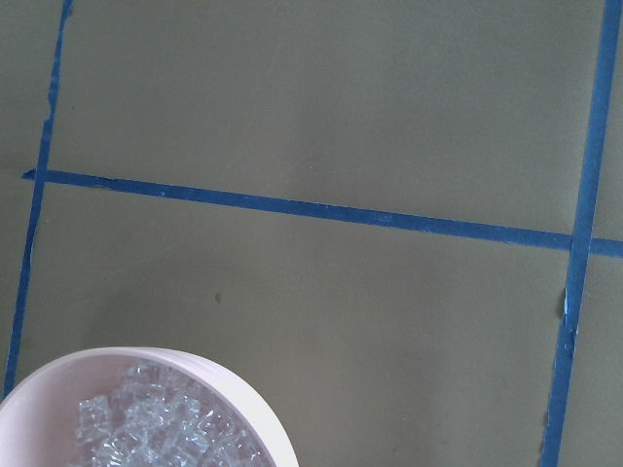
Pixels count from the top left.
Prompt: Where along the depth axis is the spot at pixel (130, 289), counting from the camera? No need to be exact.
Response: 35 cm

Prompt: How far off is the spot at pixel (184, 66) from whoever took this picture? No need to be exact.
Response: 34 cm

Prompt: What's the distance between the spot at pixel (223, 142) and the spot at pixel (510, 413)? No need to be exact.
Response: 27 cm

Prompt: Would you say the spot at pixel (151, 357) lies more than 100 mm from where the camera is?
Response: yes

